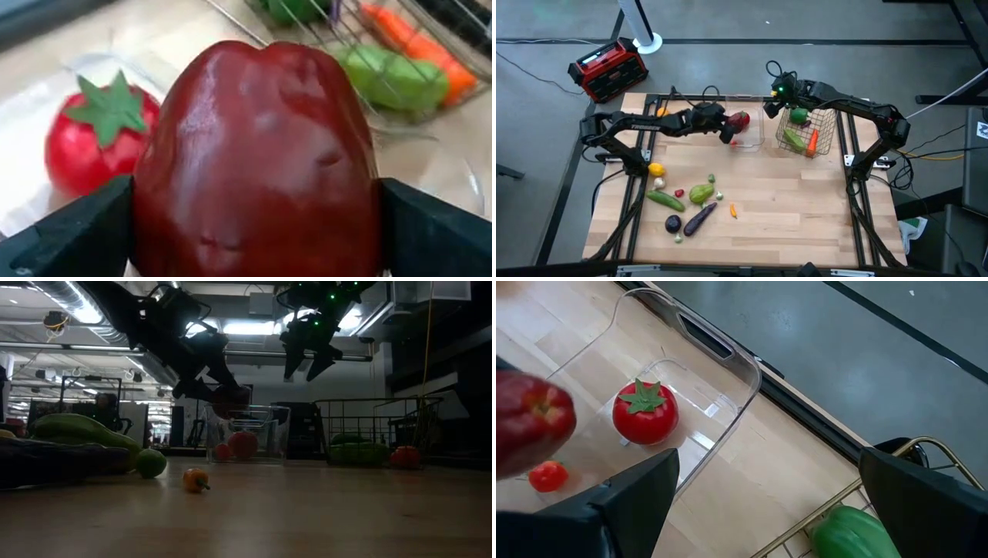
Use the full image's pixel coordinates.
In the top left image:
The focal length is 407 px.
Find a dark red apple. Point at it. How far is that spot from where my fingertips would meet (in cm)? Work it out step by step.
Where the fingertips would meet: pixel (260, 195), depth ~ 11.0 cm
Dark red apple: pixel (254, 189), depth ~ 8.3 cm
Ahead = object depth - fingertip depth = 8.3 - 11.0 = -2.7 cm
Right of the fingertips ~ -0.4 cm
Down from the fingertips ~ -0.6 cm
Total distance = sqrt(ahead**2 + right**2 + down**2) = sqrt((-2.7)**2 + (-0.4)**2 + (-0.6)**2) = 2.8 cm
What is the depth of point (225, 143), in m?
0.088
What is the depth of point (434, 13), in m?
0.504
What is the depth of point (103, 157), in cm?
18.8
